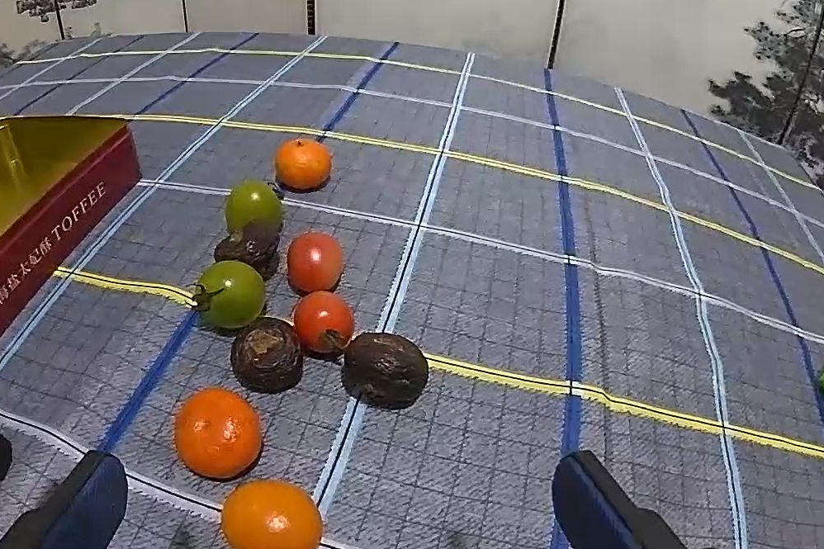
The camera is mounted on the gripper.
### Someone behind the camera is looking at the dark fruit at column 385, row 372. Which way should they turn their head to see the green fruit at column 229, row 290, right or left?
left

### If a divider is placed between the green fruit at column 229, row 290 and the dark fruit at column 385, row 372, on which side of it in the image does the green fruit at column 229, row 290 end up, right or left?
left

